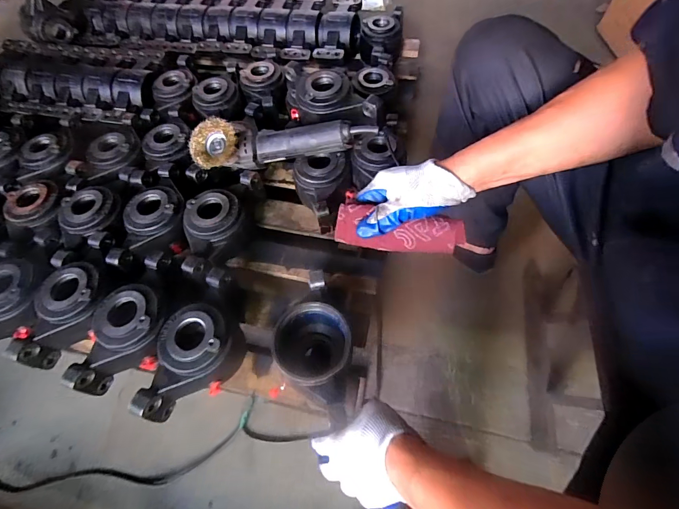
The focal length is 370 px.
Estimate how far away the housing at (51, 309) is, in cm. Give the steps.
Edge pixels: (87, 262), (33, 368)
True span across the view ≈ 19.7 cm
Span in the image = √((87 - 33)² + (368 - 262)²) = 119 px
Depth = focal length · true span / span in the image = 370 · 19.7 / 119 = 61.3 cm
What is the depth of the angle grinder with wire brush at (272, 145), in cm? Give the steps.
Edge pixels: (191, 131), (378, 131)
True span across the view ≈ 35.3 cm
Span in the image = 378 - 191 = 187 px
Depth = focal length · true span / span in the image = 370 · 35.3 / 187 = 69.8 cm
